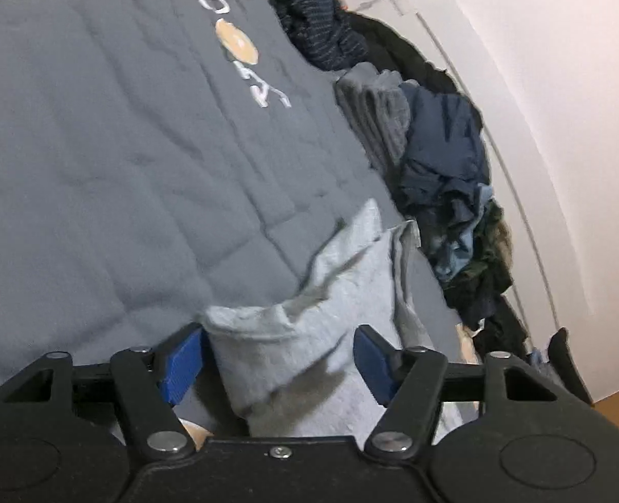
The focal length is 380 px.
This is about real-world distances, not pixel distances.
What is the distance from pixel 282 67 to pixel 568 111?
155.8cm

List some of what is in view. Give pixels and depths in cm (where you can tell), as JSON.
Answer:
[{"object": "light grey garment", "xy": [300, 336]}, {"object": "white wall", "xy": [552, 78], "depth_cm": 132.4}, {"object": "dark grey bed cover", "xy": [39, 130], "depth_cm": 12.2}]

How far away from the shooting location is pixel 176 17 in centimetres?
25.1

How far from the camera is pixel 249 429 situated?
6.00 inches

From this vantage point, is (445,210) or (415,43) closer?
(445,210)

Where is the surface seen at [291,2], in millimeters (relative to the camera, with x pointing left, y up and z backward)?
(21, 373, -492)

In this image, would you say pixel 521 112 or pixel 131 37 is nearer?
pixel 131 37

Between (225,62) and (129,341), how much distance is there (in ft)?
0.82

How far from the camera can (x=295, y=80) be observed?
16.90 inches

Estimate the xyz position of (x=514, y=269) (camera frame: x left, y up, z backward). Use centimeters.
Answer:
(-93.7, -9.0, -158.3)

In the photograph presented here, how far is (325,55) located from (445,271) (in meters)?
0.43

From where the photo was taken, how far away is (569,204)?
1.45 meters

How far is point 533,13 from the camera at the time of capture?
1262mm

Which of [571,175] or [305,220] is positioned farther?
[571,175]

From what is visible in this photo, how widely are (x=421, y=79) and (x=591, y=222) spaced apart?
1.06 meters

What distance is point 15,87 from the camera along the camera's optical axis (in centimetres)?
11.5

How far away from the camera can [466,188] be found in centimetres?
62.0

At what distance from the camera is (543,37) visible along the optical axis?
4.204 ft
